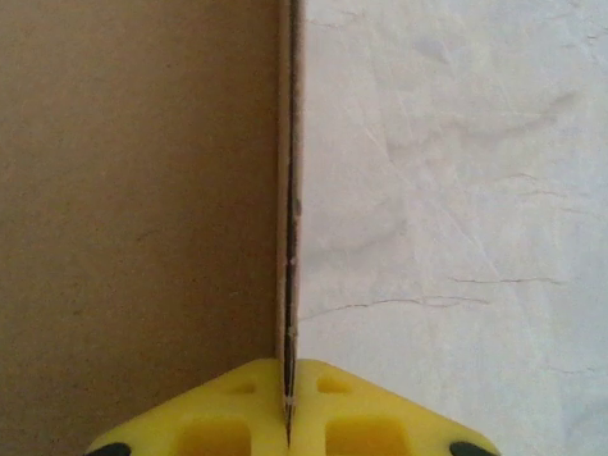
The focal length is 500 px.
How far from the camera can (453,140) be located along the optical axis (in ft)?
0.515

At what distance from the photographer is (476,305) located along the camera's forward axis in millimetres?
168

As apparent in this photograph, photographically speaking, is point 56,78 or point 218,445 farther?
point 56,78

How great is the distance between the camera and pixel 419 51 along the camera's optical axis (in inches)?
5.77

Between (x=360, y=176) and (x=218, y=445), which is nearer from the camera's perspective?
(x=218, y=445)

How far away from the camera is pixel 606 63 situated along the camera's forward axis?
0.201 m

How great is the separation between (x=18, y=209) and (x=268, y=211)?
0.054 m

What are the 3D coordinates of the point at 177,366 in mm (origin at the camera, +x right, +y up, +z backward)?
(-29, -31, -113)

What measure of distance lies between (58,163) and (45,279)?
23 millimetres

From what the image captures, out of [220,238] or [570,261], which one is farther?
[570,261]

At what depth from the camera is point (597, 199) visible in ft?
0.667

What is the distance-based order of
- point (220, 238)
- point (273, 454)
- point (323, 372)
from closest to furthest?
point (273, 454)
point (323, 372)
point (220, 238)

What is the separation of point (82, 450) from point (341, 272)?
0.240 ft

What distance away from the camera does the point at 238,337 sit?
0.394 feet

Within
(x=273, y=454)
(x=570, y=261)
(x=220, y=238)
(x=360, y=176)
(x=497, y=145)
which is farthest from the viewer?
(x=570, y=261)

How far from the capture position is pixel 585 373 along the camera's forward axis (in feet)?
0.678

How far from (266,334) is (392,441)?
0.179 ft

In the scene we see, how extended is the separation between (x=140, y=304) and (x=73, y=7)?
63 mm

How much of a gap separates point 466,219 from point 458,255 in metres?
0.012

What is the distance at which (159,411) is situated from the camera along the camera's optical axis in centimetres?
7.3

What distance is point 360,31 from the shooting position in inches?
5.30

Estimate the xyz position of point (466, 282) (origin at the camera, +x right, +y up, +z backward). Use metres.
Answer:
(0.052, -0.017, -0.165)

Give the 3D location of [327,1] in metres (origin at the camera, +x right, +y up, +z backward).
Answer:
(0.006, 0.059, -0.128)
